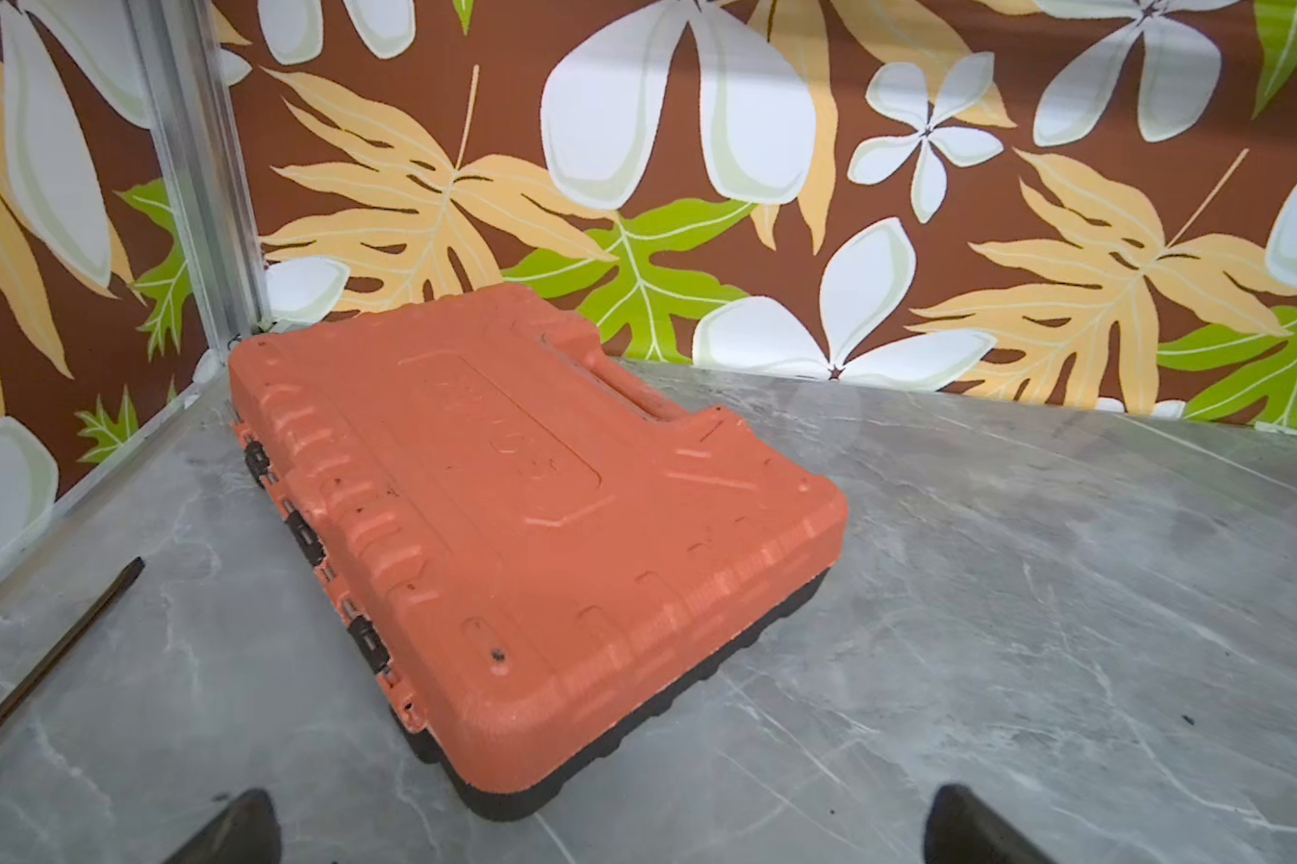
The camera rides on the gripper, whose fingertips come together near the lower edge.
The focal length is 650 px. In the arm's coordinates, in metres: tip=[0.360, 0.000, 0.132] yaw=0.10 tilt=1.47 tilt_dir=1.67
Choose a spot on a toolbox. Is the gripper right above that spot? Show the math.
Toolbox: pixel (555, 537)
Going straight down, the gripper lands: below the image
Error right in the image ≈ -0.011 m
Error up in the image ≈ 0.136 m
Image right, in the arm's axes = (cos(yaw), sin(yaw)) = (cos(0.10), sin(0.10)) = (0.995, 0.100)
Image up, in the arm's axes = (-sin(yaw), cos(yaw)) = (-0.100, 0.995)
Move = error right × image right + error up × image up = -0.011 × (0.995, 0.100) + 0.136 × (-0.100, 0.995) = (-0.025, 0.134) m
New position = tip + move = (0.360, 0.000) + (-0.025, 0.134) = (0.335, 0.134) m
Length of the move = √((-0.025)² + 0.134²) = 0.136 m
Lined up (within 0.02 m)? 0.136 ≥ 0.02, so no
